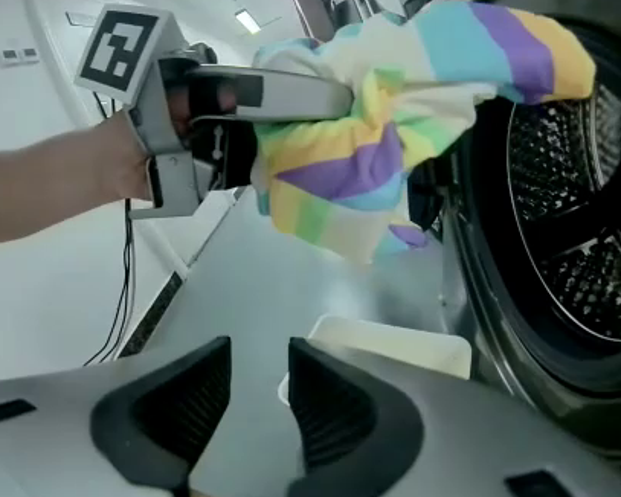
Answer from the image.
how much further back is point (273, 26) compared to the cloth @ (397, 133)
3.133 m
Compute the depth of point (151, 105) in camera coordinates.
0.096 m
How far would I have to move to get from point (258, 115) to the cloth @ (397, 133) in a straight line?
0.080 m
